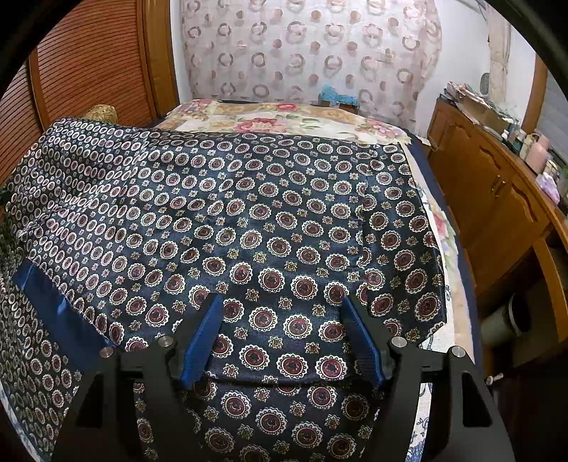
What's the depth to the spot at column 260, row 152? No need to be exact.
approx. 21 centimeters

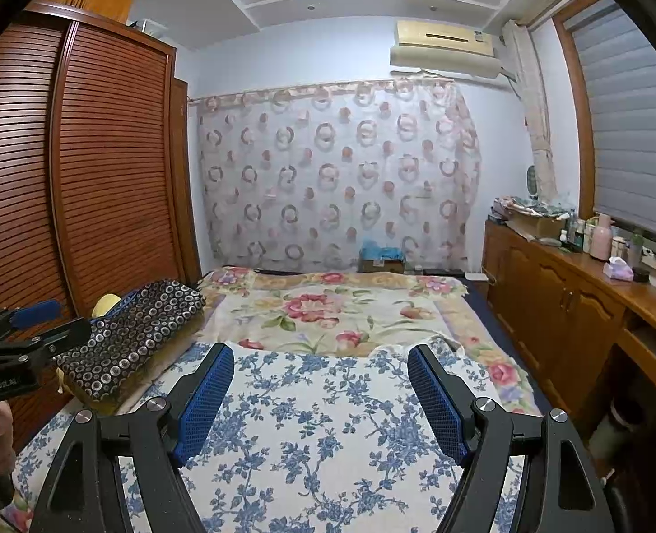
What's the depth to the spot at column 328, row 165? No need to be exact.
approx. 207 centimeters

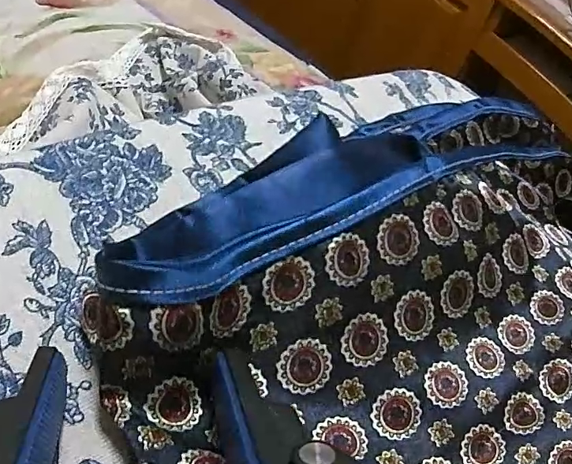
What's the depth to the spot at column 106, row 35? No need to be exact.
approx. 70 centimeters

